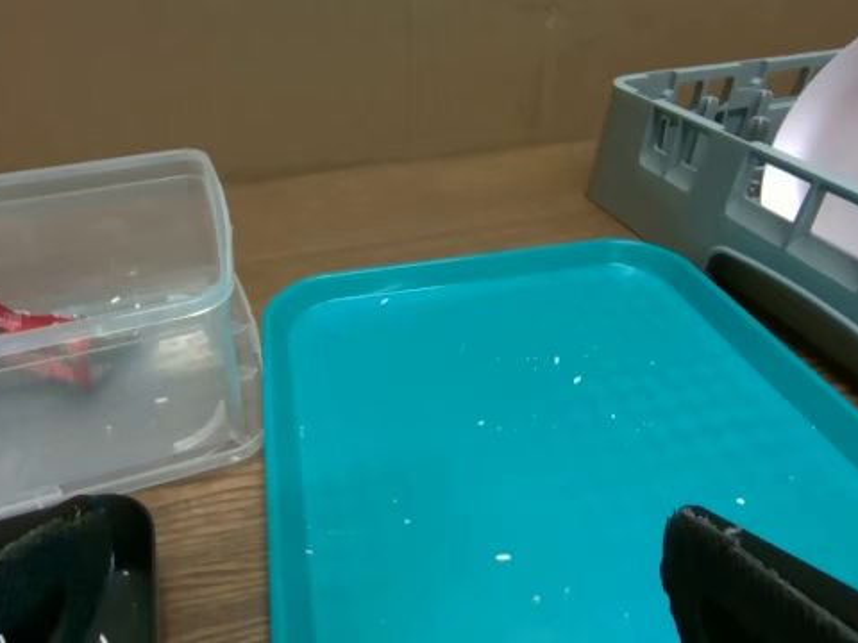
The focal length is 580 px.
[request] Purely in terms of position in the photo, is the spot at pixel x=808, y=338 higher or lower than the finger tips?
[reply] The spot at pixel x=808, y=338 is higher in the photo.
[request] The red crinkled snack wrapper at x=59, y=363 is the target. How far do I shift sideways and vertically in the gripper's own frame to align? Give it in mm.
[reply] Go 134 millimeters to the left and 46 millimeters down.
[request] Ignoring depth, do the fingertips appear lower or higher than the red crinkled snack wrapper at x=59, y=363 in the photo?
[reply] In the photo, the fingertips appear lower than the red crinkled snack wrapper at x=59, y=363.
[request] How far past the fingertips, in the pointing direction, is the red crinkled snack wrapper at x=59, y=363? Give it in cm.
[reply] 13.3 centimeters from the fingertips.
